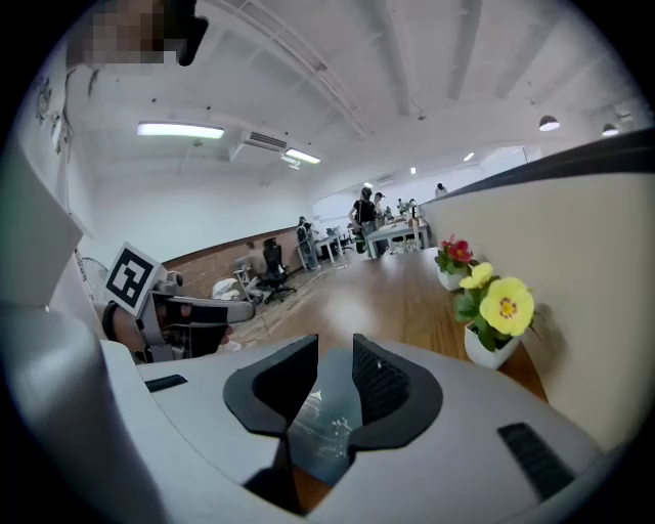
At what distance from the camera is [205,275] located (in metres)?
2.457

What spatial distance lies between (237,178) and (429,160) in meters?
5.240

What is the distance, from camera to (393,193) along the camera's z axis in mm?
5245

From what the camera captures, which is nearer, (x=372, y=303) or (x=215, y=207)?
(x=372, y=303)

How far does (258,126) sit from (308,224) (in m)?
2.660

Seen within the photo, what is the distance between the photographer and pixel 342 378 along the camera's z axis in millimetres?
218

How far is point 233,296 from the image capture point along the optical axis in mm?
2461

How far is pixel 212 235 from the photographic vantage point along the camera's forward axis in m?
2.633

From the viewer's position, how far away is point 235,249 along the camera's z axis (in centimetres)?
305.7

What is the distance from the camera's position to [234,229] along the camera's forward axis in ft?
10.027

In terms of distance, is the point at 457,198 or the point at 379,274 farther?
the point at 379,274

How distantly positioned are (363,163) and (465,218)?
4.678 metres

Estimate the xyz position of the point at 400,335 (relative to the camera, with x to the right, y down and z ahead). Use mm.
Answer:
(136, 164, 293)

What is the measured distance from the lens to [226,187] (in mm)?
2921

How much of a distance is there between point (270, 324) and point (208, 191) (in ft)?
9.963

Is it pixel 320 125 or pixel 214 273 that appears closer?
pixel 214 273

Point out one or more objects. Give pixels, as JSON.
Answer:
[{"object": "notebook", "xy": [322, 435]}]

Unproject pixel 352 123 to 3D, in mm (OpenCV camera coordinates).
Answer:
(381, -3246, 2971)
